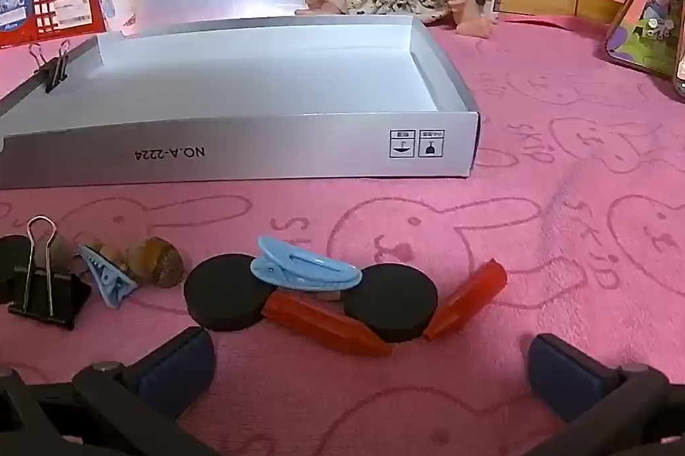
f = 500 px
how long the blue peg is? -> 4 centimetres
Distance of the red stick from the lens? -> 16 centimetres
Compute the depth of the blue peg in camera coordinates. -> 17 centimetres
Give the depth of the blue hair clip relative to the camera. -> 16 centimetres
